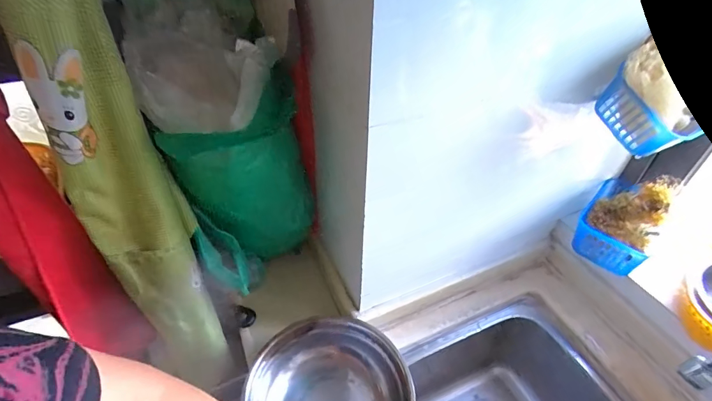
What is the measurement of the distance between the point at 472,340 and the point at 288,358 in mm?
412

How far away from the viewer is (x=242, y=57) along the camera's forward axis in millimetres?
469

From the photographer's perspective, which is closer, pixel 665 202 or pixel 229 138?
pixel 229 138

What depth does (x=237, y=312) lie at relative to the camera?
61.9 centimetres

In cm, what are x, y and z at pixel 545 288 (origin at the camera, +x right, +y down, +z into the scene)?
(37.1, 17.3, 73.4)

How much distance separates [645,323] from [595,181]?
0.824 feet

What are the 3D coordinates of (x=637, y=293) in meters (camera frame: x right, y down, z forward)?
(0.456, 0.151, 0.607)

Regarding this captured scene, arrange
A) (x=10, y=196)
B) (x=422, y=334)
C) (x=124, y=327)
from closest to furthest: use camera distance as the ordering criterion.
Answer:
(x=10, y=196) → (x=124, y=327) → (x=422, y=334)

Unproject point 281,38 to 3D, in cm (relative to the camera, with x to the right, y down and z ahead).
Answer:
(-9.3, -20.1, 46.5)

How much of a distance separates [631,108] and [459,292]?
0.390 metres

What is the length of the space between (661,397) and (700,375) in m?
0.305

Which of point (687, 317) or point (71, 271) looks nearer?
point (71, 271)

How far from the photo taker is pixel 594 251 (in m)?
0.623

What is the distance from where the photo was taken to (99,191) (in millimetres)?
429

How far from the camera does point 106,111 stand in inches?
15.69

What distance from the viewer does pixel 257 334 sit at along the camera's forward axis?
62.5cm

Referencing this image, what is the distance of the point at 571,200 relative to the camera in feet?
2.279

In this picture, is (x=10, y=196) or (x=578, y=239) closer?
(x=10, y=196)

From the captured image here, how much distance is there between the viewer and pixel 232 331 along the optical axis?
605mm

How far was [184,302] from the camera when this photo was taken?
52.5 centimetres

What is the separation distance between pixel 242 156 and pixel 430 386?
602 mm

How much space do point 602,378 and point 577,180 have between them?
1.114 ft

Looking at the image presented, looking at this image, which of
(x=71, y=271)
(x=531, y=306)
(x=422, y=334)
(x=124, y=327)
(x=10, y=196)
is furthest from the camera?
(x=531, y=306)
